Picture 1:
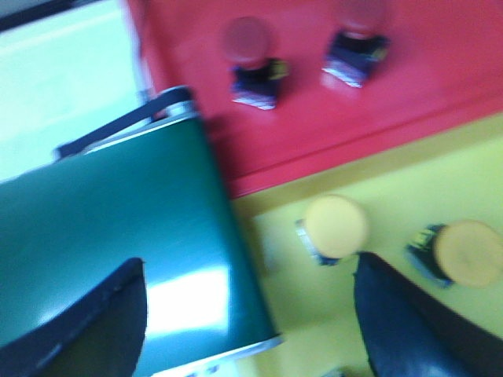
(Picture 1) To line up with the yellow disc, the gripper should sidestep right.
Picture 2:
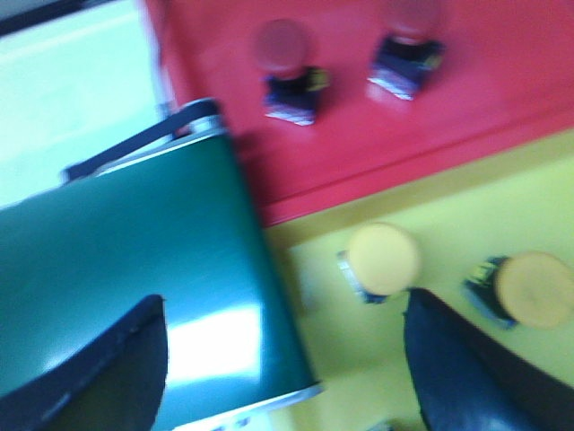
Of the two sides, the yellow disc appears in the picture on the right.
